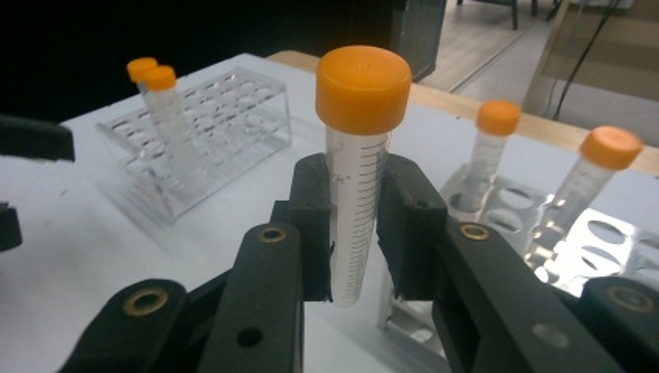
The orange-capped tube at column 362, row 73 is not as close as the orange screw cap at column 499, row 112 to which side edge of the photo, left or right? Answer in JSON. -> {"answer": "right"}
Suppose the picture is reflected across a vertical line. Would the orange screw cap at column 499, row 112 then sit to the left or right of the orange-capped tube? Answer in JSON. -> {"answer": "left"}
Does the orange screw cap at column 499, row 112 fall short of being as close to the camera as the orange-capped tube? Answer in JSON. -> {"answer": "yes"}
